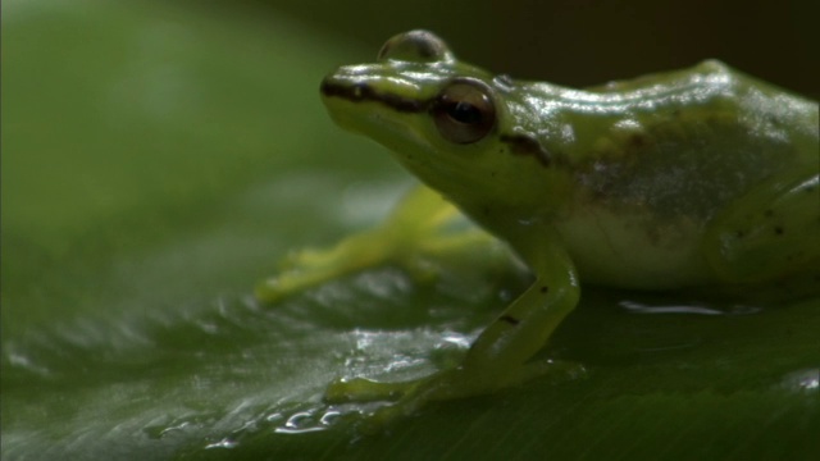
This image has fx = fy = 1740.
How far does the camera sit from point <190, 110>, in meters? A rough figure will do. ~0.11 m
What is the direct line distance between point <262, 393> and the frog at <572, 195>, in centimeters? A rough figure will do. ~2 cm
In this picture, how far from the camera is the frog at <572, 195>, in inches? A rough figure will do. ~3 in
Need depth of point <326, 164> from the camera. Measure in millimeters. ~113 mm
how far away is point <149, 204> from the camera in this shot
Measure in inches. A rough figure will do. ~4 in
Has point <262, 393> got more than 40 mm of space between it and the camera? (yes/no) yes
